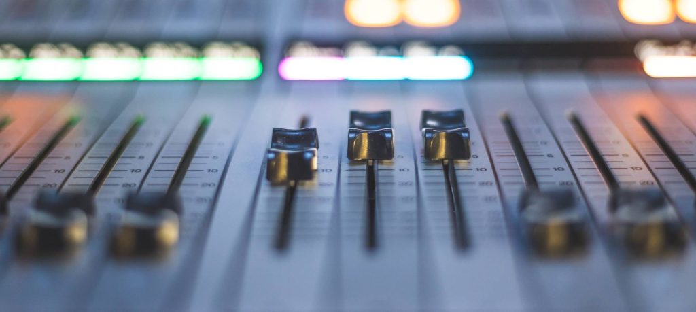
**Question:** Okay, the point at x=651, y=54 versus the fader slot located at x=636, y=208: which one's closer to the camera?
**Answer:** The fader slot located at x=636, y=208

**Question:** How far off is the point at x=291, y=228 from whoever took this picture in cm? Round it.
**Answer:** Approximately 28 cm

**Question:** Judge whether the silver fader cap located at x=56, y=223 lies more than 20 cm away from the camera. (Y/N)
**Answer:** Y

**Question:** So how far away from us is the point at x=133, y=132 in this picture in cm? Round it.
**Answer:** Approximately 34 cm

